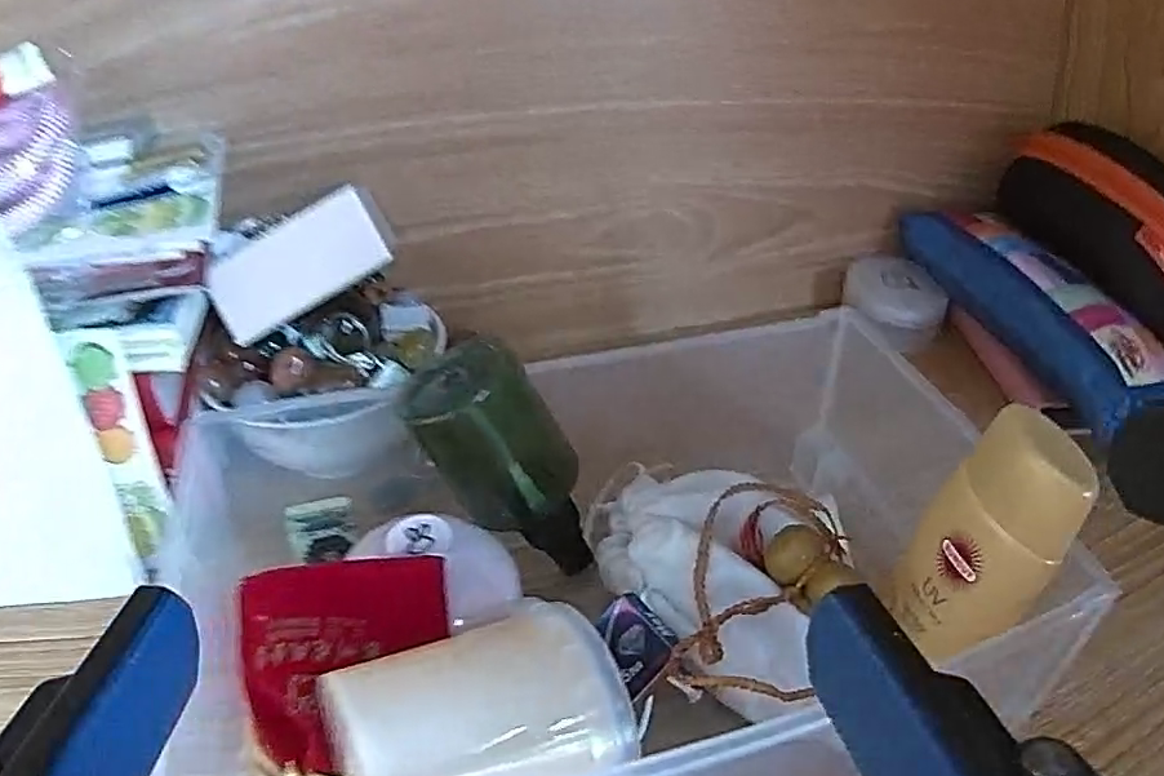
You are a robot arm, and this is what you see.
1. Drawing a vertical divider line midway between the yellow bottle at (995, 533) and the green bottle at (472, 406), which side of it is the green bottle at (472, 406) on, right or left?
left
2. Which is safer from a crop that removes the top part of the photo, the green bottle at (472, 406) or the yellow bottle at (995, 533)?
the yellow bottle
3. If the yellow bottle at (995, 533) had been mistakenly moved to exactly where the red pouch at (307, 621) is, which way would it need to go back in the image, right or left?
right
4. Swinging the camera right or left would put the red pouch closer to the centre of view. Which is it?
left
